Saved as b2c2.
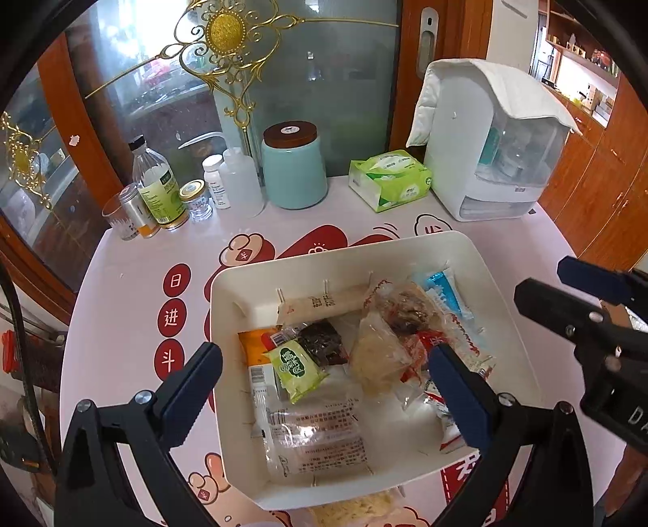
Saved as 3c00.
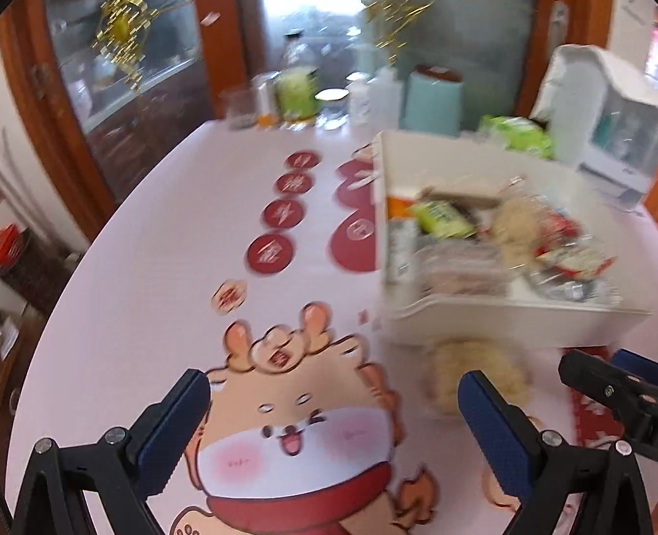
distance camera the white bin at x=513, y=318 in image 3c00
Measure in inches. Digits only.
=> 7.5
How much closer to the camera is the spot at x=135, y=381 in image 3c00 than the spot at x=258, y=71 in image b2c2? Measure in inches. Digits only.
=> 3.0
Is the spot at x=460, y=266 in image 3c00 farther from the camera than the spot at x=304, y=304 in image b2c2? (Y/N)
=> N
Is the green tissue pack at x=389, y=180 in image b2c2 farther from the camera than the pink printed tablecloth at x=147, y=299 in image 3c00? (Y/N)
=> Y
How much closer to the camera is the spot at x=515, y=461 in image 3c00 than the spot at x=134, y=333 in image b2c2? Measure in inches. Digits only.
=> 9.8
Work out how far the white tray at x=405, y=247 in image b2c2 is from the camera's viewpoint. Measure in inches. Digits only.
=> 11.3
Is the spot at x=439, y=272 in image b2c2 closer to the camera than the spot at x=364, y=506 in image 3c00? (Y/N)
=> N
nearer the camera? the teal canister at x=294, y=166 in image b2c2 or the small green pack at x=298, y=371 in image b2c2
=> small green pack
